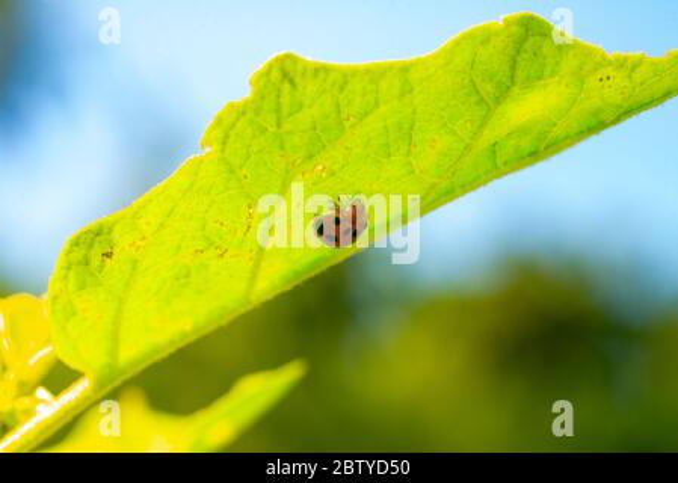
[request] Checking: how far is the ladybug shell at (342, 225) from my camera right now (cm)? Number only.
[reply] 17.1
[request] How far is the green leaf at (177, 427) from where the picture was taken (cm)? Number only.
[reply] 19.5
